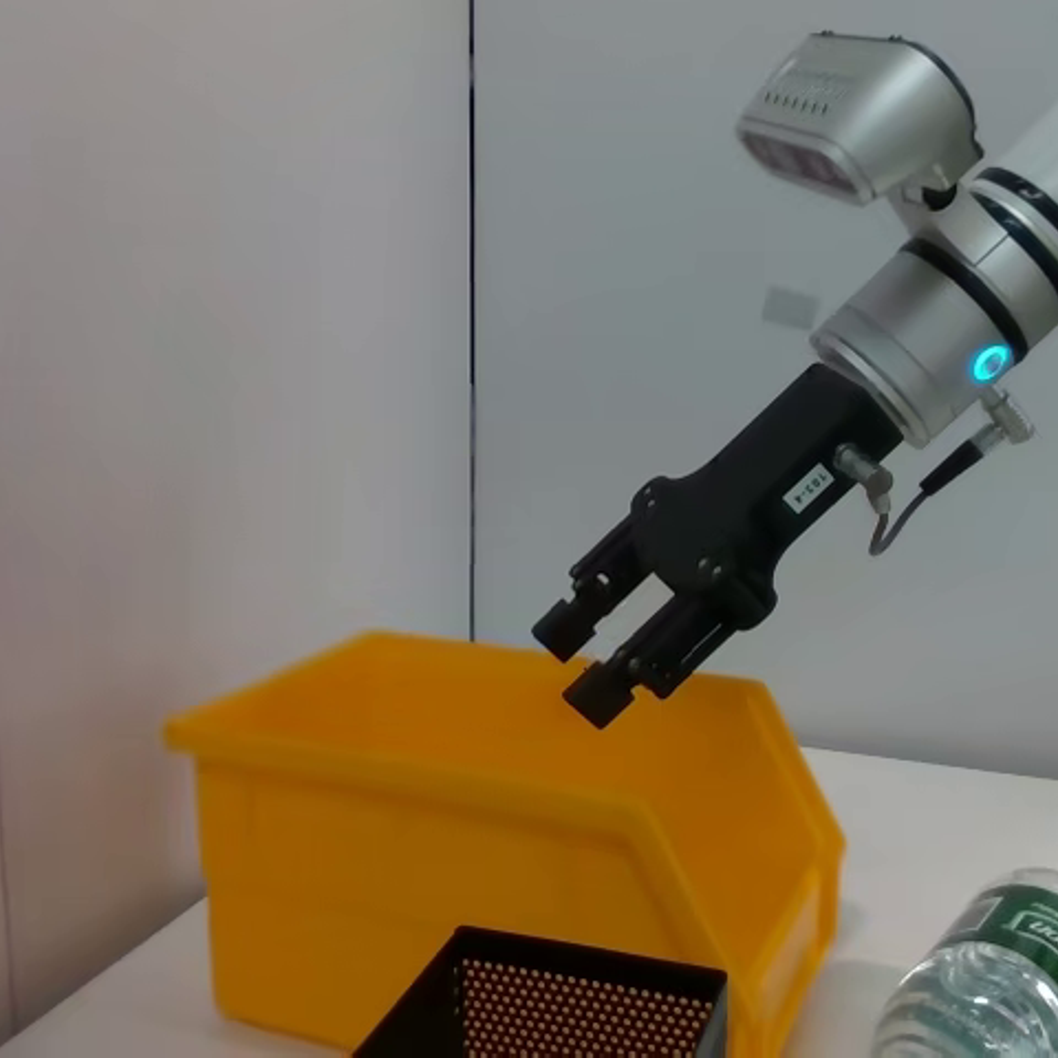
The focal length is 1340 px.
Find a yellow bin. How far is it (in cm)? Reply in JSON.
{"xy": [402, 792], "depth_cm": 44.1}
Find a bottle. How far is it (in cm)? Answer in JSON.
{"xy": [1023, 979], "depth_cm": 43.9}
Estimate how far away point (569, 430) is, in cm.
83.6
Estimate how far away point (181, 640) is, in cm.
60.1
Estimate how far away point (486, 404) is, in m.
0.849
